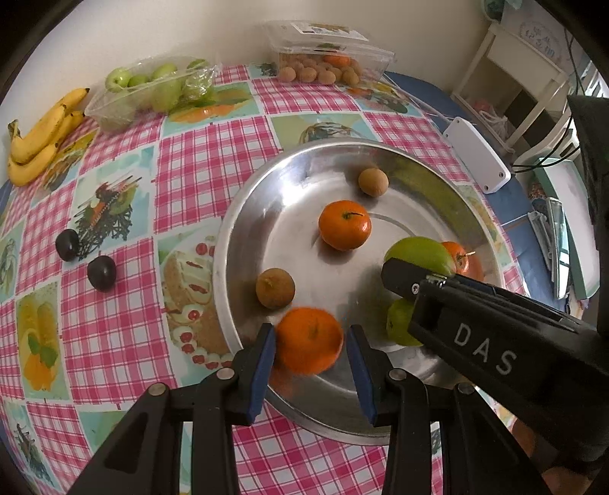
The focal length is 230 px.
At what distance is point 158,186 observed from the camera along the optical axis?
17.5cm

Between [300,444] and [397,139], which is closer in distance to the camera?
[300,444]

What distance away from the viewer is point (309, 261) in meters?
0.172

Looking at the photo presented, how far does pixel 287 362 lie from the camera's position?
0.378ft

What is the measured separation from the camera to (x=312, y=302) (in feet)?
0.532

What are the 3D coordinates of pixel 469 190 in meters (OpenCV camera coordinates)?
(0.209, -0.100, 0.239)

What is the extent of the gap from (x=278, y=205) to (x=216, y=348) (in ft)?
0.370

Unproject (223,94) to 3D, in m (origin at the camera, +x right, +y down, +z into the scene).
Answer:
(-0.114, -0.233, 0.236)

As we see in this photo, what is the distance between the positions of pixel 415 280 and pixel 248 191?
0.117 m

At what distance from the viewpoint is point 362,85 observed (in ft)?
0.936

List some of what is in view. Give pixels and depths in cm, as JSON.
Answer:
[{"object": "blurred tangerine", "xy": [308, 340], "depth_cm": 10.8}]

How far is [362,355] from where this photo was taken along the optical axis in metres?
0.092

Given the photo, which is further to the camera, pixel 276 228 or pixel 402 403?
pixel 276 228

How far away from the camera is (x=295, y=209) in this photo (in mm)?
182

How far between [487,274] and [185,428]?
0.907ft

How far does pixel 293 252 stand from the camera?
0.172 m

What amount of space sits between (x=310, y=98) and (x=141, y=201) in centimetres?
23.4

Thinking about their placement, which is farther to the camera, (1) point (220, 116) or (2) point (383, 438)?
(1) point (220, 116)
